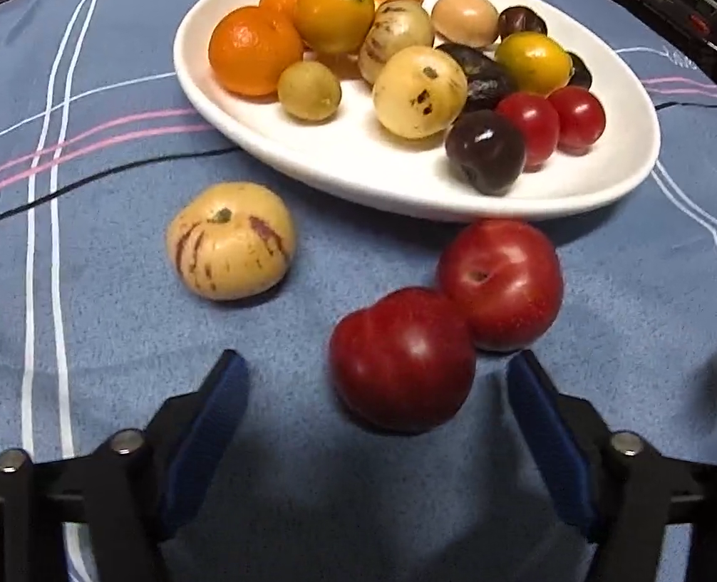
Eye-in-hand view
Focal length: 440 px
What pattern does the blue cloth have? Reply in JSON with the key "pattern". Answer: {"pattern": "thin lines"}
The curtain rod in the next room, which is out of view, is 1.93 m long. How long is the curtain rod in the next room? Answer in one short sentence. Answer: The curtain rod is 1.93 m long.
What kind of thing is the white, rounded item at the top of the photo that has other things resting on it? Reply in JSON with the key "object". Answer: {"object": "plate"}
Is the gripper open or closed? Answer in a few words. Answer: It is open.
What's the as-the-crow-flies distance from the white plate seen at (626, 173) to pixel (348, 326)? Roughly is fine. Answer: Approximately 132 mm.
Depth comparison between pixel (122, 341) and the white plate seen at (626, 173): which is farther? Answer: The white plate seen at (626, 173).
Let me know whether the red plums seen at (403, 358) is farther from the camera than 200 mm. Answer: No.
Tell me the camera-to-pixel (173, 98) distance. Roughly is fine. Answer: Approximately 187 mm.
